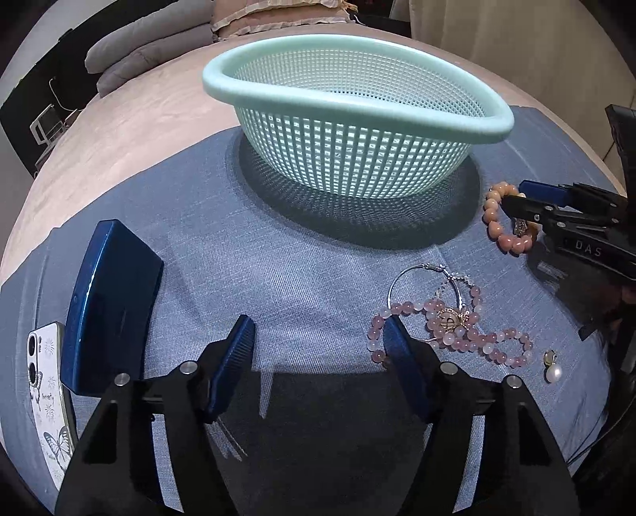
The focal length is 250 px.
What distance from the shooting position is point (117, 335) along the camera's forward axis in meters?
0.089

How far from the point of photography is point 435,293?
12.1cm

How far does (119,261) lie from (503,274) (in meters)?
0.223

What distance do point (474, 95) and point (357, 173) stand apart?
132 mm

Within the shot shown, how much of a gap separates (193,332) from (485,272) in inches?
6.83

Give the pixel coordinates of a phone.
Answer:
[45,392]

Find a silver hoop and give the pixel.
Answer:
[413, 278]

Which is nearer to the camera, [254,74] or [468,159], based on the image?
[254,74]

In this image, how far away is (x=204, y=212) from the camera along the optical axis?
0.151m

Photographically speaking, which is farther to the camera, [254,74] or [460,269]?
[254,74]

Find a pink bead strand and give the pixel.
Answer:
[469,333]

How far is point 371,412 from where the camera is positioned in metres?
0.094

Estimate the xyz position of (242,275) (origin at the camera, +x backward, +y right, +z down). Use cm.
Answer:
(-12.9, -4.0, 0.9)

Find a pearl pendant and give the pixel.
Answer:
(553, 371)

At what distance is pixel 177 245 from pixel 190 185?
0.055 meters

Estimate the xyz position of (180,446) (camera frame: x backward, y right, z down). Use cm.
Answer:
(-4.1, -3.5, 4.8)

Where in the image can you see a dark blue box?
(107, 301)

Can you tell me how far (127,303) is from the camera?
0.100 metres

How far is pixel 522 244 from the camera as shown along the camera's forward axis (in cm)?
13.0

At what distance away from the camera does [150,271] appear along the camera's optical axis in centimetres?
12.0

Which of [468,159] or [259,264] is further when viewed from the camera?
[468,159]

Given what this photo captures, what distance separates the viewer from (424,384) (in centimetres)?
6.8
